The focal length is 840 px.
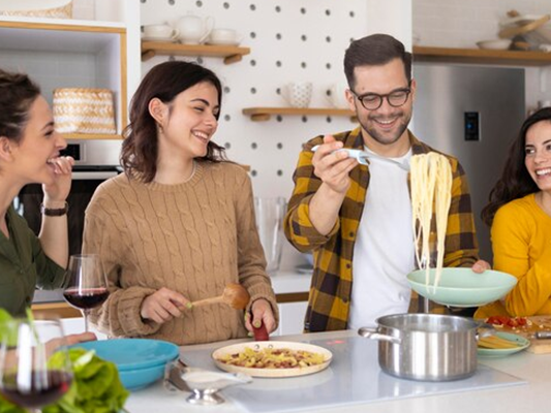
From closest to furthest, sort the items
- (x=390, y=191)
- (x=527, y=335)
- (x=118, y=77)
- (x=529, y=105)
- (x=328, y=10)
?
(x=527, y=335) < (x=390, y=191) < (x=118, y=77) < (x=328, y=10) < (x=529, y=105)

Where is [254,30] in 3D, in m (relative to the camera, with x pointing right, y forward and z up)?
(-0.11, 4.44, 0.93)

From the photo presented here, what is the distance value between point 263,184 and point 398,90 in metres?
2.08

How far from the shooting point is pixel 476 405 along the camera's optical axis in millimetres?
1667

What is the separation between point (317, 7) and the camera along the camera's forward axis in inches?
178

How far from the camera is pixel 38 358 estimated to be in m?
1.01

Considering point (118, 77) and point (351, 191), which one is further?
point (118, 77)

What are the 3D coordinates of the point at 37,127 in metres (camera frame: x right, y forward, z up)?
(-0.56, 1.97, 0.18)

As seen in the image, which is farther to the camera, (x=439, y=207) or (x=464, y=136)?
(x=464, y=136)

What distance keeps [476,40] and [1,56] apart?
9.72ft

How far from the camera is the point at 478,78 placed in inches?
186

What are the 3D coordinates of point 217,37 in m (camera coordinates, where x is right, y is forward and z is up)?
(-0.28, 4.12, 0.83)

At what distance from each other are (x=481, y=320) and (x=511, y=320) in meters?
0.08

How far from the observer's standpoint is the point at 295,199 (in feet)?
8.48

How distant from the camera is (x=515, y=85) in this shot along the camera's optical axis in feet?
15.9

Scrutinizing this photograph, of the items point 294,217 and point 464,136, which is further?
point 464,136

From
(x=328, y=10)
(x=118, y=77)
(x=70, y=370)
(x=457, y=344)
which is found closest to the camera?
(x=70, y=370)

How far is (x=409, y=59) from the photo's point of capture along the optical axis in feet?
8.42

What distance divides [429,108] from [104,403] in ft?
12.2

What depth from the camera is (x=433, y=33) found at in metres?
5.29

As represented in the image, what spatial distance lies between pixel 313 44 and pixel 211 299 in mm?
2700

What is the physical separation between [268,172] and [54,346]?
11.3 ft

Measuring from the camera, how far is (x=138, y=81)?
12.6ft
